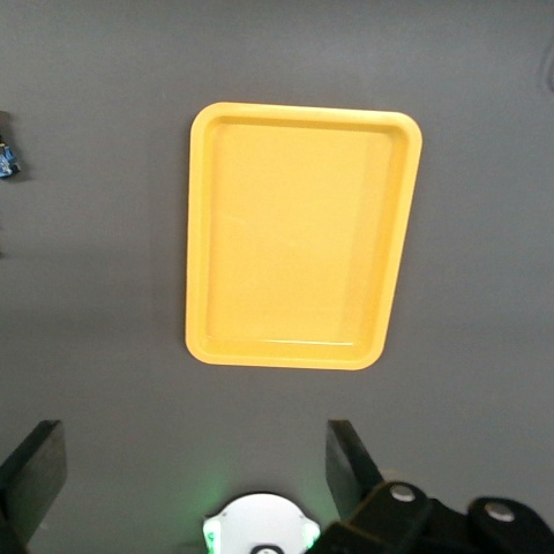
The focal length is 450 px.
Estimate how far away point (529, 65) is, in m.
0.507
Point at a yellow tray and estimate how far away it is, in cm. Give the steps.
Pixel: (302, 238)
Edge pixels: (293, 367), (307, 108)
Span in the image = sqrt((307 - 293)^2 + (367 - 108)^2) = 259 px
True span: about 33.5 cm
Distance from the camera = focal length * true span / span in the image = 450 * 33.5 / 259 = 58.2 cm
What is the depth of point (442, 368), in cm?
64.3
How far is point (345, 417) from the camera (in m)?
0.673
